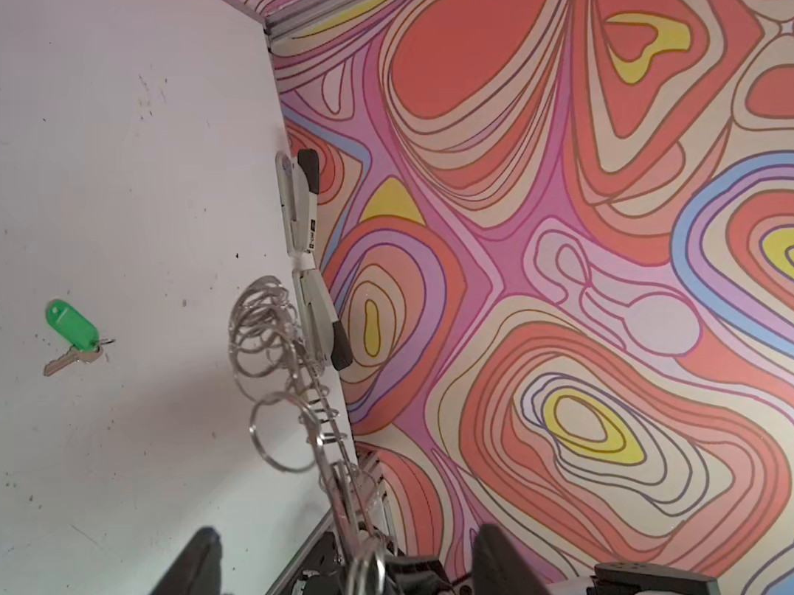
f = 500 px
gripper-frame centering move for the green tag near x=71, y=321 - 22.8 cm left, 12.8 cm down.
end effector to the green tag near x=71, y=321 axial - 28.7 cm.
